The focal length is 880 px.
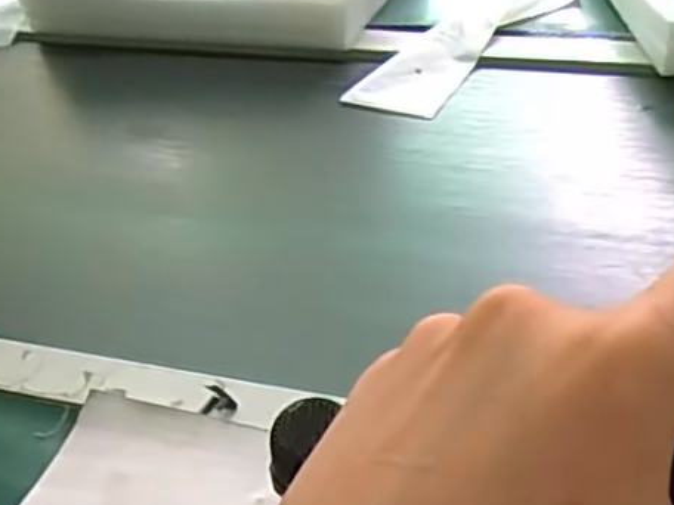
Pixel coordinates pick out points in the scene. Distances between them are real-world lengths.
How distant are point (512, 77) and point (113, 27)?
16.07 inches

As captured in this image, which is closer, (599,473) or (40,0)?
(599,473)

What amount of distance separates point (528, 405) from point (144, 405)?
1.330ft

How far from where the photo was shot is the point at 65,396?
1.747 feet

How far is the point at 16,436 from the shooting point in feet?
1.67

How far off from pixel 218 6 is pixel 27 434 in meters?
0.50

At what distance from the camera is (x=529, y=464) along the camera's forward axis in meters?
0.14

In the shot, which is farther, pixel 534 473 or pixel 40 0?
pixel 40 0

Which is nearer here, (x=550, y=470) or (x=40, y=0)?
(x=550, y=470)

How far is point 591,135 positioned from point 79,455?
44.7 centimetres

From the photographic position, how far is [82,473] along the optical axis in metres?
0.48

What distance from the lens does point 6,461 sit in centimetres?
49.7

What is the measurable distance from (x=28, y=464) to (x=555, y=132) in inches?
17.98

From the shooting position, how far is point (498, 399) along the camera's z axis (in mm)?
144

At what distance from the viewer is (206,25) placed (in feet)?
2.93

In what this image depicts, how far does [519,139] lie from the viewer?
0.71m

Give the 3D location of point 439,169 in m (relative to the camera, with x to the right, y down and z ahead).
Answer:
(0.088, -0.069, 0.746)

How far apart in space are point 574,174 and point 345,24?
0.973 feet

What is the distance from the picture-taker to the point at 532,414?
0.455ft

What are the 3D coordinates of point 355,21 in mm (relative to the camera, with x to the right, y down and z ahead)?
(19, -213, 842)

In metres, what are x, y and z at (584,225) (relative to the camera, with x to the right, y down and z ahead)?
(0.180, -0.020, 0.630)
